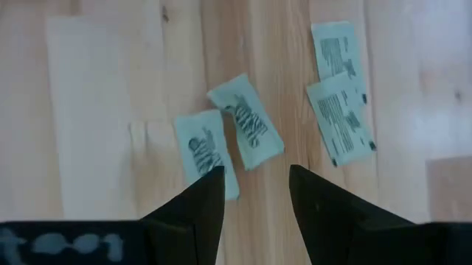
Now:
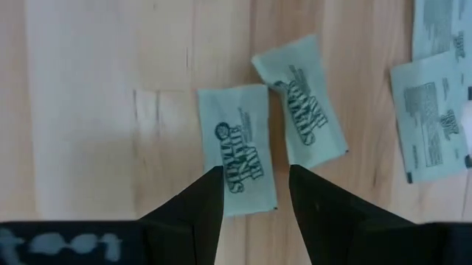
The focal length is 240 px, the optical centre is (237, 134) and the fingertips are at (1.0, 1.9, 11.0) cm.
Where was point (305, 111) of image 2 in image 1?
[249, 124]
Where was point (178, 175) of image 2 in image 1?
[165, 178]
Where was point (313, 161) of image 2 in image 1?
[261, 158]
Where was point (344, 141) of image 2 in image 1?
[281, 142]
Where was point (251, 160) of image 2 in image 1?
[216, 162]
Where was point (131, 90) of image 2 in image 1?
[126, 124]
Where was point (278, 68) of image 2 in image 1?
[226, 97]
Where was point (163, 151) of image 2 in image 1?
[152, 162]
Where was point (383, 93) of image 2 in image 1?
[305, 105]
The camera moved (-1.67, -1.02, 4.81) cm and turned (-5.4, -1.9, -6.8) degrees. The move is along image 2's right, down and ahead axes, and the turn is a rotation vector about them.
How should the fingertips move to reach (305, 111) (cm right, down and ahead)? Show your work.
In image 1: (249, 124)
Lens distortion: small
With the camera's turn undone = (249, 124) rotated by (5.4, 1.9, 6.8) degrees = (260, 103)
Shift in x = 260 - 305 = -45 px
Pixels from centre = 260 - 237 = 23 px
Depth = (focal length * move right - pixels from centre * move ahead) / shift = (240 * (-1.67) - 23 * 4.81) / (-45) = (-400.8 - 110.63) / (-45) = -511.43 / (-45) = 11.4 cm
Right of the camera = (x - centre x) * depth / focal length = (305 - 237) * 11.4 / 240 = 3.2 cm
Down from the camera = (y - centre y) * depth / focal length = (111 - 134) * 11.4 / 240 = -1.1 cm
Offset = (right, down, depth) - fingertips = (3.2, -1.1, 11.4) - (1.0, 1.9, 11.0) = (2.2, -3.0, 0.4) cm
Would the fingertips close on that exact spot? no
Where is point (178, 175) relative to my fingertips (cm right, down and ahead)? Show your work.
In image 1: (165, 178)
Lens distortion: small
With the camera's turn undone = (165, 178) rotated by (5.4, 1.9, 6.8) degrees = (171, 147)
Shift in y = 147 - 175 = -28 px
Pixels from centre = 147 - 134 = 13 px
Depth = (focal length * move down - pixels from centre * move ahead) / shift = (240 * (-1.02) - 13 * 4.81) / (-28) = (-244.8 - 62.53) / (-28) = -307.33 / (-28) = 11.0 cm
Right of the camera = (x - centre x) * depth / focal length = (178 - 237) * 11.0 / 240 = -2.7 cm
Down from the camera = (y - centre y) * depth / focal length = (175 - 134) * 11.0 / 240 = 1.9 cm
Offset = (right, down, depth) - fingertips = (-2.7, 1.9, 11.0) - (1.0, 1.9, 11.0) = (-3.7, 0.0, 0.0) cm
Would the fingertips close on that exact spot? maybe
